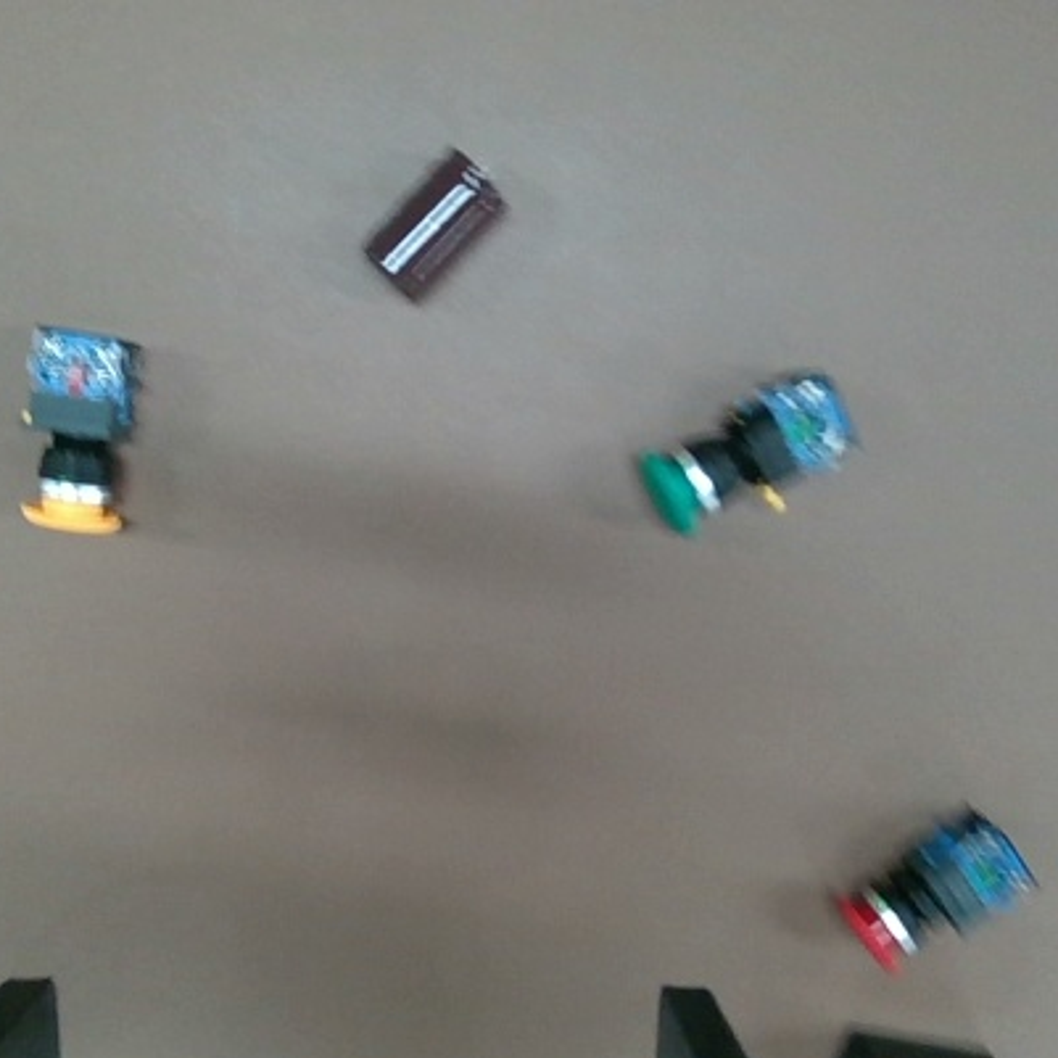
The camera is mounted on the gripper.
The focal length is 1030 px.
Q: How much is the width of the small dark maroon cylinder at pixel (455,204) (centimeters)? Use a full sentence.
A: A grasp on the small dark maroon cylinder at pixel (455,204) requires a jaw opening of about 2.8 centimeters.
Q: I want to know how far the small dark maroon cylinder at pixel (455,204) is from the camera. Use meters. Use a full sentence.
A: The distance between the lens and the small dark maroon cylinder at pixel (455,204) is 0.379 meters.
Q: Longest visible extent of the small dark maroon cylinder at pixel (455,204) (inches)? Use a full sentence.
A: The true length of the small dark maroon cylinder at pixel (455,204), not its pixel size, is 2.1 inches.
